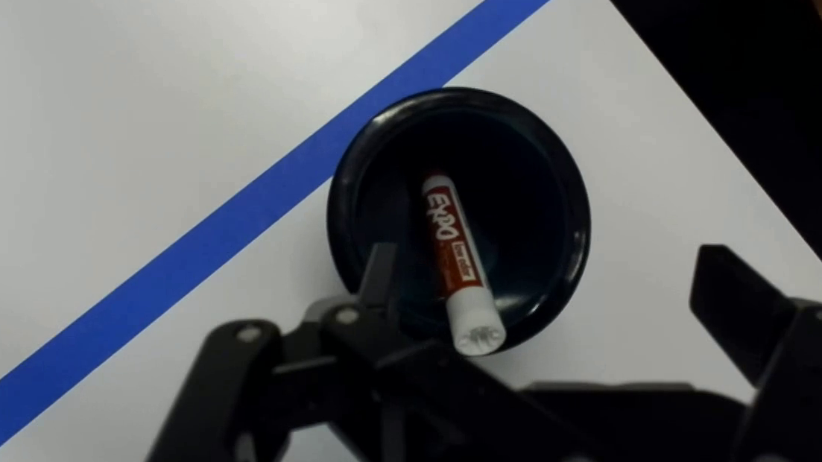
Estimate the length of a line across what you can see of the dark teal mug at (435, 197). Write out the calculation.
Physical size ≈ 10.4 cm
Edge pixels: (353, 139), (572, 294)
Apparent size = √((572 − 353)² + (294 − 139)²) = 268 px
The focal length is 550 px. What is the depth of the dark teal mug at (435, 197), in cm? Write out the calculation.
Depth = focal length × physical size / apparent size = 550 × 10.4 / 268 = 21.3 cm
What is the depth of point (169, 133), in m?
0.281
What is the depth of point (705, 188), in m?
0.336
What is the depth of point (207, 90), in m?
0.287
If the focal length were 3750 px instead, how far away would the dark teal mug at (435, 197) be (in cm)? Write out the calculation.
Depth = focal length × physical size / apparent size = 3750 × 10.4 / 268 = 145.5 cm
